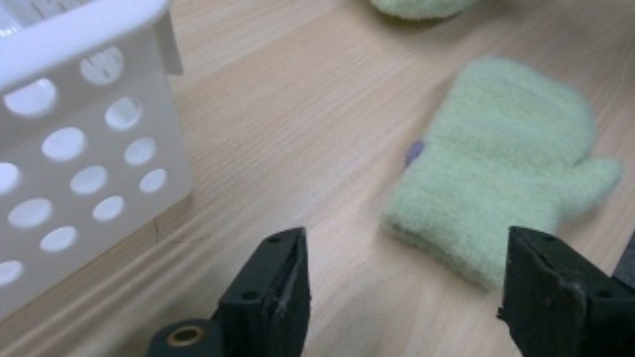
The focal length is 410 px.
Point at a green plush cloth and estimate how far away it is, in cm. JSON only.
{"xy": [502, 173], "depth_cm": 17.0}
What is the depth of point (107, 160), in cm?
10.9
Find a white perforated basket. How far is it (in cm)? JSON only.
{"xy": [80, 164], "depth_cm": 10.3}
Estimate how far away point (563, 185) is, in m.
0.172
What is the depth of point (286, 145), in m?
0.174
